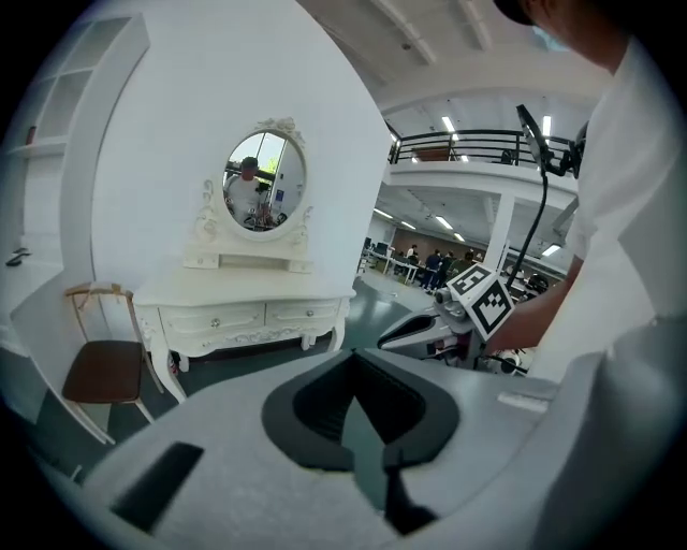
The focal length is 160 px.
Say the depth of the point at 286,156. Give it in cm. Somewhere near 91.3 cm.
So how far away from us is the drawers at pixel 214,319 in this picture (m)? Around 0.525 m.
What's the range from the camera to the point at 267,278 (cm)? 83.9 cm from the camera.
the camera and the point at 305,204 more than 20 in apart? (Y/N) Y
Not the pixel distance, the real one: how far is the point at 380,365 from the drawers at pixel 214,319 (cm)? About 71.4 cm.
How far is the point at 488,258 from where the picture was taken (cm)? About 171.5 cm.
